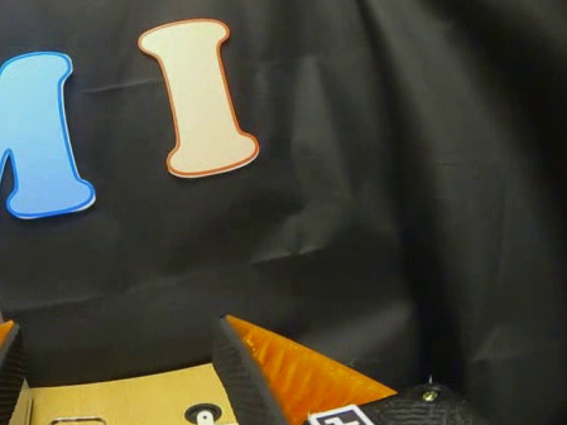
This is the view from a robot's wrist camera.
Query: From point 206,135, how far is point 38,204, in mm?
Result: 307 millimetres
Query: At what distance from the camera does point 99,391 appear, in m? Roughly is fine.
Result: 0.57 metres
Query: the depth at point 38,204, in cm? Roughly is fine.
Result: 54 centimetres
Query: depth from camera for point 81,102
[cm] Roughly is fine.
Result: 55 centimetres
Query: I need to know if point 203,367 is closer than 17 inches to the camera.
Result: Nope
